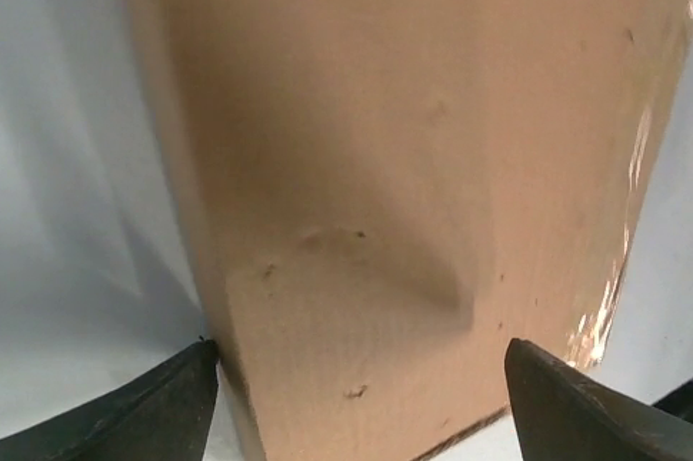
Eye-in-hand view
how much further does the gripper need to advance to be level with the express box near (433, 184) About 15 millimeters, forward only.
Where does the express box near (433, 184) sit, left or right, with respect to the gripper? My answer: right.
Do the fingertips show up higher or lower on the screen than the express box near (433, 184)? In the image, the fingertips appear lower than the express box near (433, 184).
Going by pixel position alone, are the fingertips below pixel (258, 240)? Yes.
